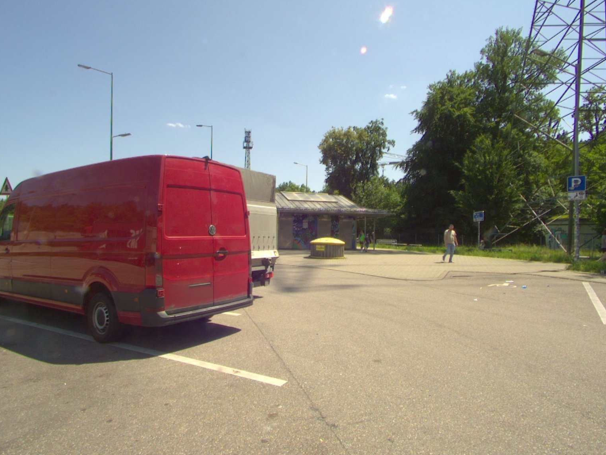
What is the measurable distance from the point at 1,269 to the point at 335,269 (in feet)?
38.1

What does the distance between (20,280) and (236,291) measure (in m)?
4.21

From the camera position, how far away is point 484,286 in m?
11.7

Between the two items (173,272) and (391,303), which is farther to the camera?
(391,303)

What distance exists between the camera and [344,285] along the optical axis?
11.8 metres

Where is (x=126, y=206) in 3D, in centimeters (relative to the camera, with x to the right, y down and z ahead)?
(-238, -27, 511)

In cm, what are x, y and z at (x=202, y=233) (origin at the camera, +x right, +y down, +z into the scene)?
(-139, 8, 528)

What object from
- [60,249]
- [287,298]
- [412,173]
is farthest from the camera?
[412,173]

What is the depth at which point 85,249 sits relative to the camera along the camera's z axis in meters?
5.51

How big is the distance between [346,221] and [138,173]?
1031 inches

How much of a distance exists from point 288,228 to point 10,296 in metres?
22.7

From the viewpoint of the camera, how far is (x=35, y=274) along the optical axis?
6352 mm

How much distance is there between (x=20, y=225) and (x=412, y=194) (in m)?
49.8

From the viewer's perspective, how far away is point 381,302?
29.0 feet

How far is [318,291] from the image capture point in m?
10.4

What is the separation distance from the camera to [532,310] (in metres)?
7.98

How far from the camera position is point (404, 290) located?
10.7 metres

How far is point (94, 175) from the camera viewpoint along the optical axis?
5.66 meters

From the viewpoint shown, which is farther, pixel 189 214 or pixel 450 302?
pixel 450 302

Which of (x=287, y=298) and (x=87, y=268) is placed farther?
(x=287, y=298)

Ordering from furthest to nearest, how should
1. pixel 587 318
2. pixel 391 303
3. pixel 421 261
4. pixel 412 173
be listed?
pixel 412 173 > pixel 421 261 > pixel 391 303 > pixel 587 318

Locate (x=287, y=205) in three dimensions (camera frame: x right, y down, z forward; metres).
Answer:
(-1.14, -1.57, 28.71)

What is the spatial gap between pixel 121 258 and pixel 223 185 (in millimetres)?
1735
